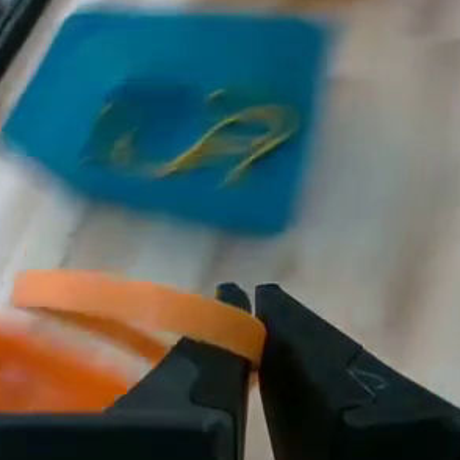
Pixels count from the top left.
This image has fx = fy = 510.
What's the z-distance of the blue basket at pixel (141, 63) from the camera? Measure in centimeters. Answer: 37.4 centimeters
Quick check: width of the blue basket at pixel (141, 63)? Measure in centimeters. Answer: 13.1 centimeters
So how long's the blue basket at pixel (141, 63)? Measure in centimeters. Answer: 18.5 centimeters
